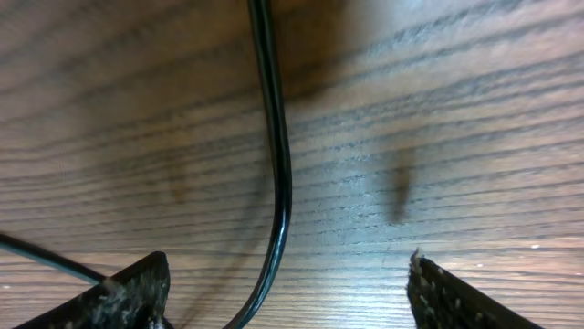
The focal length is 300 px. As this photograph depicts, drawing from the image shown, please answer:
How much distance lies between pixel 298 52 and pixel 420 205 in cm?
6.6

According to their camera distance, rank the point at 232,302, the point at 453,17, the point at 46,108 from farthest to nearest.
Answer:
the point at 232,302 → the point at 46,108 → the point at 453,17

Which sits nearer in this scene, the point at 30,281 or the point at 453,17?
the point at 453,17

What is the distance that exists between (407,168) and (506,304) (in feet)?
0.300

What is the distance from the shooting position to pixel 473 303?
0.064 metres

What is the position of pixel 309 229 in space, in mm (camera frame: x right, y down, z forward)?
(7, 25, 113)

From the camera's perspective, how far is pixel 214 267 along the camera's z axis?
0.130 metres

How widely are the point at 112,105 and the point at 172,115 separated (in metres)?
0.019

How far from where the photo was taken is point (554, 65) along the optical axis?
75 mm

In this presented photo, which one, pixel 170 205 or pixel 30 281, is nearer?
pixel 170 205

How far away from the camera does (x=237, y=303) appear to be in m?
0.145

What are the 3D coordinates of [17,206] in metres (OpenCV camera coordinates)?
(-0.111, 0.017, 0.118)

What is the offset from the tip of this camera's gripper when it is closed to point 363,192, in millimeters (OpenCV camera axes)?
(25, -24, 6)

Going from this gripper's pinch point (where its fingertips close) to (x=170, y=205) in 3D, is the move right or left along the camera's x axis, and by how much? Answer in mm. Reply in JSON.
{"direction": "left", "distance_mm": 45}

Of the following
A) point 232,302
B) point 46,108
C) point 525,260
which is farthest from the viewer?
point 232,302

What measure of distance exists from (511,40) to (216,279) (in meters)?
0.137

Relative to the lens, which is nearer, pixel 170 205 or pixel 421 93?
pixel 421 93

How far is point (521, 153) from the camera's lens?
0.089 m

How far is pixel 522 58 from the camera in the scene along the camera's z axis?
7.5 cm

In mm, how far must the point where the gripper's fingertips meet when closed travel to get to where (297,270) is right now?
34

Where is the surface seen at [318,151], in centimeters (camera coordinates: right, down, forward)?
(0.8, -0.4, 9.4)

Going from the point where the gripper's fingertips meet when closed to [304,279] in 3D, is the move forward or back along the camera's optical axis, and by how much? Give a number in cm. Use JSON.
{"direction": "forward", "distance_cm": 3.5}

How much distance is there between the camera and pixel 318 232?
0.373ft

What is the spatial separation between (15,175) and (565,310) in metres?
0.232

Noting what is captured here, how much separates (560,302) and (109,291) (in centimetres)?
17.1

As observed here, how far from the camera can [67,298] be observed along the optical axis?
0.503ft

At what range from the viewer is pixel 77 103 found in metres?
0.091
